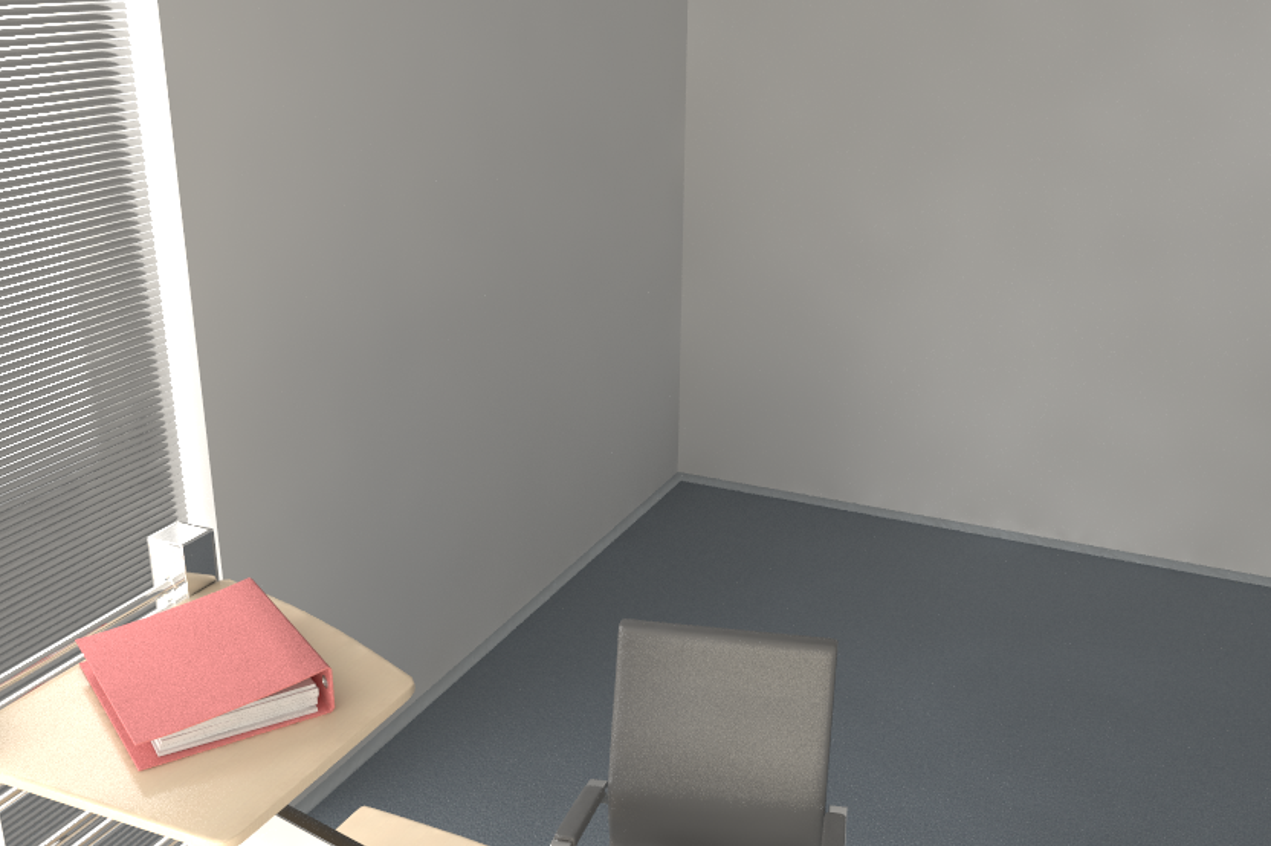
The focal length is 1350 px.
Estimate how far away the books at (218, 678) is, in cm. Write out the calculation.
Edges: (103, 709), (304, 637)
Actual size ≈ 30.0 cm
Size in pixels = sqrt((304 - 103)^2 + (709 - 637)^2) = 214 px
Depth = focal length * actual size / size in pixels = 1350 * 30.0 / 214 = 189.3 cm
